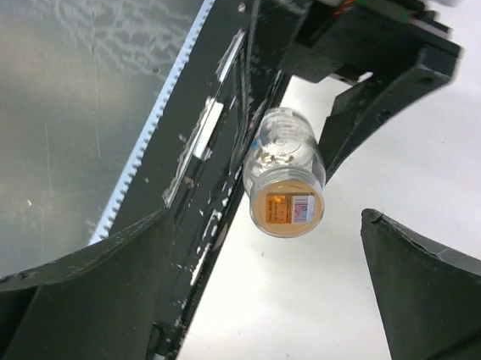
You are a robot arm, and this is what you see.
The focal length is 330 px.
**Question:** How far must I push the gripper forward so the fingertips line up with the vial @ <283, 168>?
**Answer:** approximately 3.4 cm

